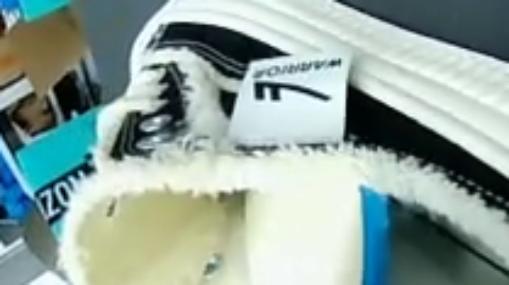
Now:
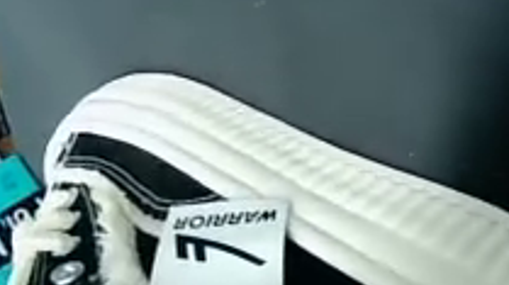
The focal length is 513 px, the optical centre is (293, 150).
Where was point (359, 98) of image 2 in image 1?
out of view
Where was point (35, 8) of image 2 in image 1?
out of view
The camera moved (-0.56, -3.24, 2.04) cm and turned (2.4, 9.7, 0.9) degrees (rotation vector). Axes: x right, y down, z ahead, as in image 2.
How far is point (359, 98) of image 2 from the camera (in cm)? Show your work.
Same point in image 1: out of view, so can't triangulate
Depth by eye ≈ 13.6 cm
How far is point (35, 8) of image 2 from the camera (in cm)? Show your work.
Same point in image 1: out of view, so can't triangulate
Depth by eye ≈ 29.4 cm
